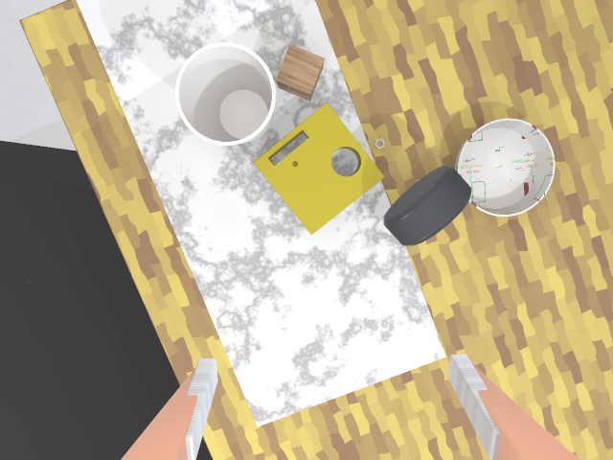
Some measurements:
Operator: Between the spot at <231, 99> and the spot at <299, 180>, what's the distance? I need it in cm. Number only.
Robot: 11
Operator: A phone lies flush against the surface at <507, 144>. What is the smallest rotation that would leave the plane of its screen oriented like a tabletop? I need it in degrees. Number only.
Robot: 0
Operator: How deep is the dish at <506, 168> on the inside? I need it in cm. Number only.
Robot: 2
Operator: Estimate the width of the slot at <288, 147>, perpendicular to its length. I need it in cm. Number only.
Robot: 1
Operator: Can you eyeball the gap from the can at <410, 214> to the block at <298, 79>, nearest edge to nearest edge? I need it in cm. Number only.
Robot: 14
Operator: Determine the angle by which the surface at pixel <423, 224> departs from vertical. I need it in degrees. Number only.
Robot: 64
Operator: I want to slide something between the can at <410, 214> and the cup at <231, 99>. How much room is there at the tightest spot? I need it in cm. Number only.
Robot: 14
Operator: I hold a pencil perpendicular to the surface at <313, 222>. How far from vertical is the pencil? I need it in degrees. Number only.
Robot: 0
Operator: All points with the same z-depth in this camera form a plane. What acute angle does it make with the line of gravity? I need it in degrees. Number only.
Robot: 84
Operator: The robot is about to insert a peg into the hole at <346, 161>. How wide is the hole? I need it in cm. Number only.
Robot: 3
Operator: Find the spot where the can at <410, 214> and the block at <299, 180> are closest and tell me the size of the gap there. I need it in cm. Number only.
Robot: 3
